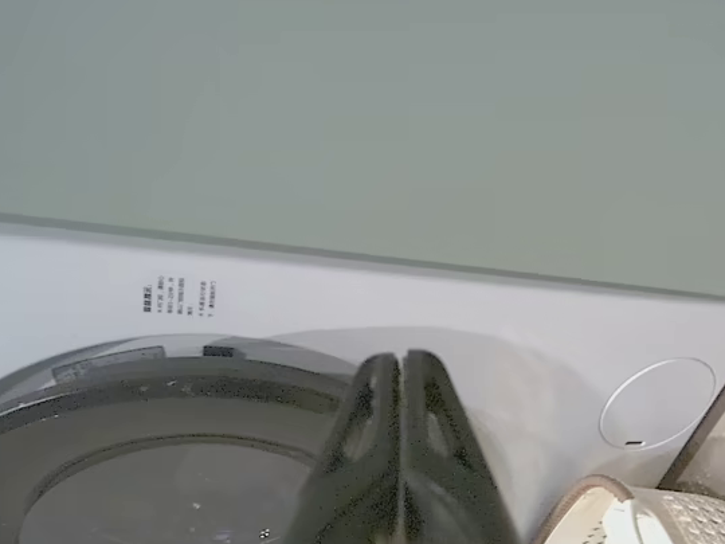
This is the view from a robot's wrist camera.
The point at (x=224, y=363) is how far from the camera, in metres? 0.446
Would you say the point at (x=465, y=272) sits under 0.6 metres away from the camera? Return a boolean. True
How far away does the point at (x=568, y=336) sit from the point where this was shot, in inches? 20.2
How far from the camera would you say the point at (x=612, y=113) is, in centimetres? 41.6
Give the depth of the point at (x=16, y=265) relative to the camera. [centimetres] 41.6
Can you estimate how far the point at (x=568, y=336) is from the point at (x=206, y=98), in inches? 12.7
